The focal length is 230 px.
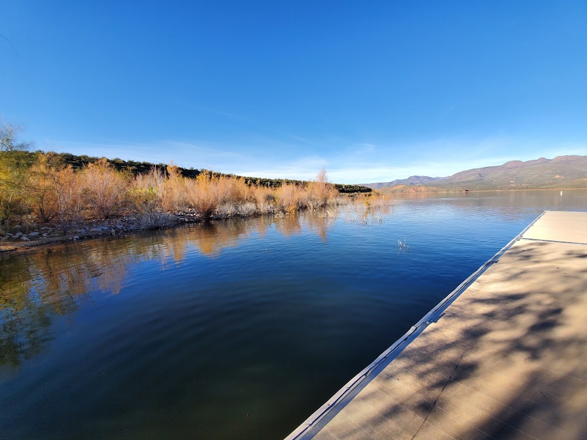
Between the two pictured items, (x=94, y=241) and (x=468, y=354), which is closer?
(x=468, y=354)

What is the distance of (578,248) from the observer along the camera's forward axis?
6663mm

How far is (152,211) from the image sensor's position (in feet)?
60.7

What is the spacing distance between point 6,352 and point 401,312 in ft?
23.3

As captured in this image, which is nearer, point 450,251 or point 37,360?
point 37,360

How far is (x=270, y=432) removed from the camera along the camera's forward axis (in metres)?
2.42

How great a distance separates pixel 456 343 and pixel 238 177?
50895 millimetres

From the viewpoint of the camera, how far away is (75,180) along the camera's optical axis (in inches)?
651

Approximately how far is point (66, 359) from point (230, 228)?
13490 mm

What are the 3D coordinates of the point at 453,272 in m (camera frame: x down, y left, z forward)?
(1.53, -4.62, 6.71)

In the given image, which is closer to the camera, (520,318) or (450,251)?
(520,318)

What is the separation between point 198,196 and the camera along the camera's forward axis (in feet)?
72.7

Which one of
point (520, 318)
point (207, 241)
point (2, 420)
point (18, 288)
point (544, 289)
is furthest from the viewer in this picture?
point (207, 241)

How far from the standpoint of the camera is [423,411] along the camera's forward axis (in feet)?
6.73

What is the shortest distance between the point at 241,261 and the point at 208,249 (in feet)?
9.13

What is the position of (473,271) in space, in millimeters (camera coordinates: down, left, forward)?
(1493, -5179, 6713)

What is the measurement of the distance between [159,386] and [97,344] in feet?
6.51

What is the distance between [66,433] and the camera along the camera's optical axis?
2551 mm

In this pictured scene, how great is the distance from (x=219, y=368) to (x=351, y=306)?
9.24 ft

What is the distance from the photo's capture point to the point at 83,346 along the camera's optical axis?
13.4ft

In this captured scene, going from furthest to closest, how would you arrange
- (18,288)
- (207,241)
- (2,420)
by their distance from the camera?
1. (207,241)
2. (18,288)
3. (2,420)

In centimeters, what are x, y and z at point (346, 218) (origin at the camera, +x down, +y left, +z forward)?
(-13, -446, 1953)

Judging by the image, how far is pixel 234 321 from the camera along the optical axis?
4.69 m
